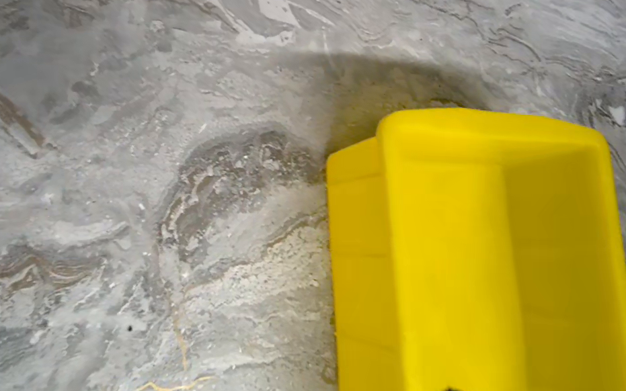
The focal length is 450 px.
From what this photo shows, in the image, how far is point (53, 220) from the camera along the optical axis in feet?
0.743

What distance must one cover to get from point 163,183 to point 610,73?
1.461 feet

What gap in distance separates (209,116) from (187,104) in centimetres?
1.5

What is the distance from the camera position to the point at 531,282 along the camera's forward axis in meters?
0.378

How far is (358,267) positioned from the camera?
27.8 cm

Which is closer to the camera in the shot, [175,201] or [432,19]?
[175,201]

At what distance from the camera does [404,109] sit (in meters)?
0.360

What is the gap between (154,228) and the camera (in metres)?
0.255

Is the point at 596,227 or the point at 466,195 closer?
the point at 596,227

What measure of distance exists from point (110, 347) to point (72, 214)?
72 millimetres

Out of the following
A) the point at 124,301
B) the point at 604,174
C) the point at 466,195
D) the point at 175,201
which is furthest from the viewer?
the point at 466,195

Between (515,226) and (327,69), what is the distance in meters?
0.187

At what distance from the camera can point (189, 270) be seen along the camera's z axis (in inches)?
10.34

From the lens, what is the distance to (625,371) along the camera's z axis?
0.327 meters

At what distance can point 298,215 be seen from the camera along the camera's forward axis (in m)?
0.304

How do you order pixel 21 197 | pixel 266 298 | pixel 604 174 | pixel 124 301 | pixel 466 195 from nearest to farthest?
pixel 21 197
pixel 124 301
pixel 266 298
pixel 604 174
pixel 466 195

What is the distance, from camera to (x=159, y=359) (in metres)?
0.249

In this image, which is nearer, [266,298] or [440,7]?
[266,298]

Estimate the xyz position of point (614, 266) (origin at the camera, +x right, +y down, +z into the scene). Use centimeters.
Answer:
(18.3, 4.0, 33.2)

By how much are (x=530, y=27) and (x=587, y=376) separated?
0.885 feet

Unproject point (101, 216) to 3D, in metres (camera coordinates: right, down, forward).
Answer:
(-0.121, 0.011, 0.240)

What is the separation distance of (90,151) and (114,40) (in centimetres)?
6.7

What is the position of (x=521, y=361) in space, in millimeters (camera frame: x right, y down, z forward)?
(148, 114, 382)
